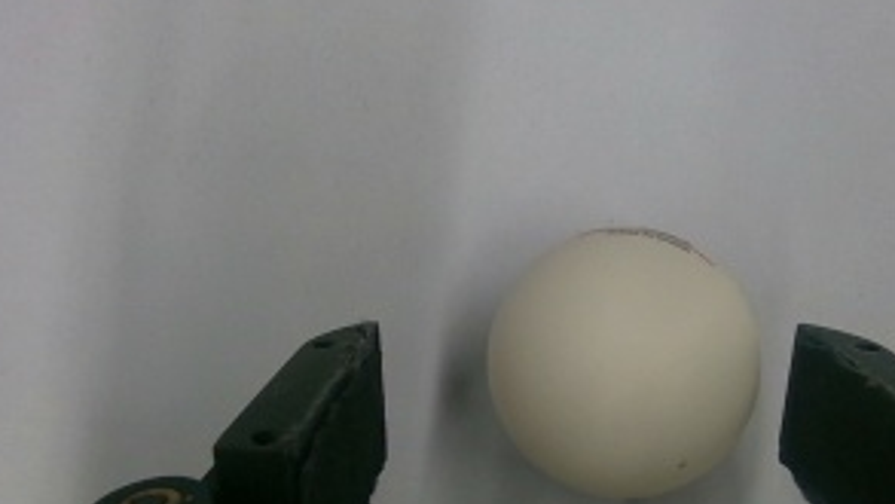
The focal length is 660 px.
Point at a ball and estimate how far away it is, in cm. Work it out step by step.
Position in the image: (624, 328)
Edges: (490, 363), (759, 363)
Size in the image = 759 − 490 = 269 px
Actual size ≈ 3.6 cm
Distance = focal length × actual size ÷ size in the image = 660 × 3.6 ÷ 269 = 8.8 cm
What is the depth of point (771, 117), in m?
0.12
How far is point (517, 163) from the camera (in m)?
0.12
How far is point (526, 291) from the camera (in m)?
0.09
